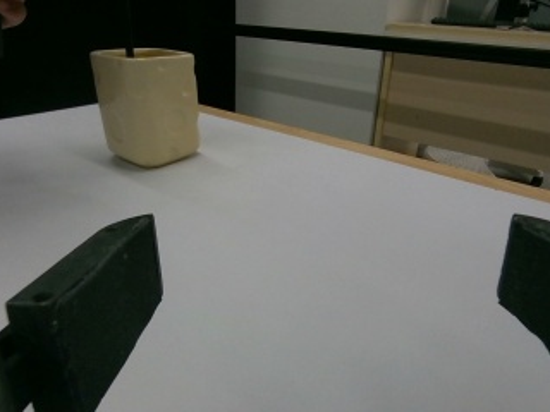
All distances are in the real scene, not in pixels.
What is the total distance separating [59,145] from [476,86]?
1283 millimetres

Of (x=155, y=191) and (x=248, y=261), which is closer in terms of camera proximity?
(x=248, y=261)

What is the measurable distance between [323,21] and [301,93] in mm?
312

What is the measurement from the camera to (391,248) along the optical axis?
27.5 cm

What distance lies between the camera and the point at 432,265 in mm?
256

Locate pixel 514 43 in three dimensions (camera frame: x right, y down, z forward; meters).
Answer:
(0.741, -0.502, 1.103)

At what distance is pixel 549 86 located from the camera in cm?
111.4

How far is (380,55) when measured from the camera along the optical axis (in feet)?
4.536

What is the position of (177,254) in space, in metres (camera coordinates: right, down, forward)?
(-0.067, 0.034, 0.264)

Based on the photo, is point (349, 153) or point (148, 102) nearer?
point (148, 102)

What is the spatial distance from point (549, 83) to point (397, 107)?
1.655 ft

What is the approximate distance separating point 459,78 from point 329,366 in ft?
4.463

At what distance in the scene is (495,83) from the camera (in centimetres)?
120.4

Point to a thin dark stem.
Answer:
[129,36]

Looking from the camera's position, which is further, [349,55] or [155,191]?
[349,55]

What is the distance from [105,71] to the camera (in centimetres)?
36.6

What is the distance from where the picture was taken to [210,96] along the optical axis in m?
1.542

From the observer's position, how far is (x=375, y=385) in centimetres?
17.2
